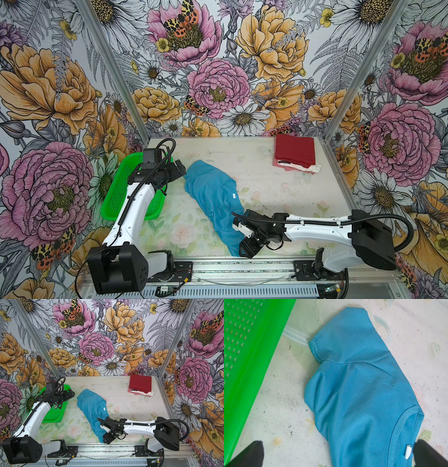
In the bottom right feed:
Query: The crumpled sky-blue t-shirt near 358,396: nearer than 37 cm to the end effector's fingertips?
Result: Yes
